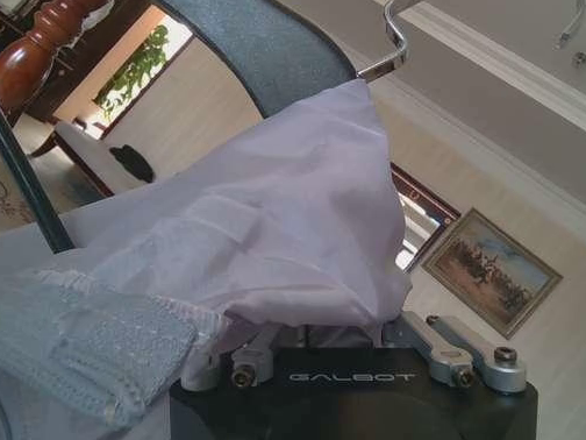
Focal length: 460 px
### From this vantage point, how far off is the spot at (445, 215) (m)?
3.519

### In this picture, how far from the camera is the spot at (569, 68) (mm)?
2359

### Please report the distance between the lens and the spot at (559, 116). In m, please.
2.557

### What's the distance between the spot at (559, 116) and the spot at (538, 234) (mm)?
1110

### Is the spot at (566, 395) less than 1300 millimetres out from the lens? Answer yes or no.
No.

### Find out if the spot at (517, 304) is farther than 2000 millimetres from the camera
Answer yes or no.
Yes.

